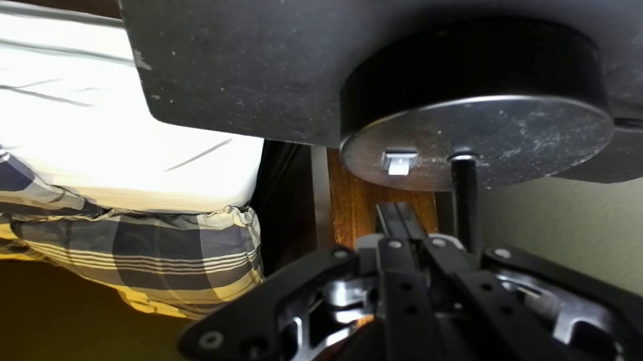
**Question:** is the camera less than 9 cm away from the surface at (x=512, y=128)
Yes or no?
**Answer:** no

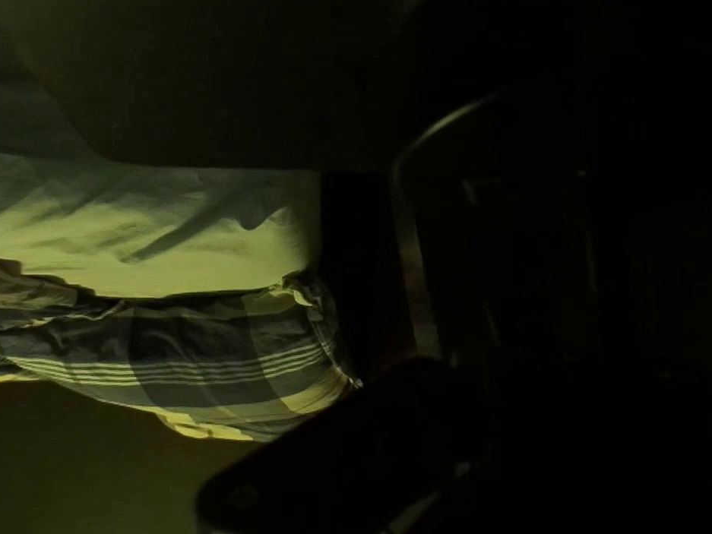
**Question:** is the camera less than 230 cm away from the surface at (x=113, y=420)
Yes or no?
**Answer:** yes

